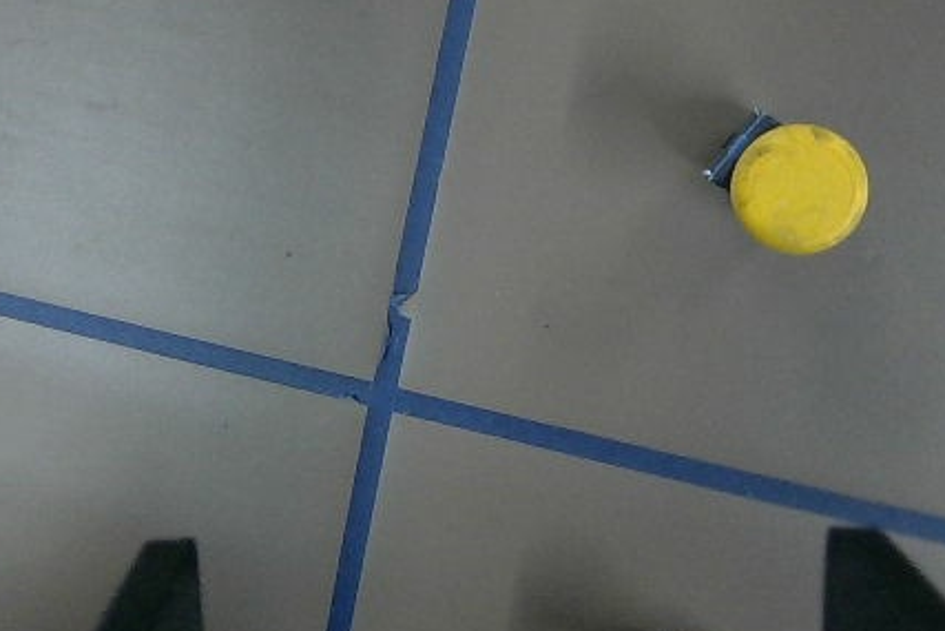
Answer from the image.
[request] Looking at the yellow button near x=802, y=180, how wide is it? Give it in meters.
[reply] 0.038 meters
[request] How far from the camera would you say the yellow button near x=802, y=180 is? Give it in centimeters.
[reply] 30.5 centimeters
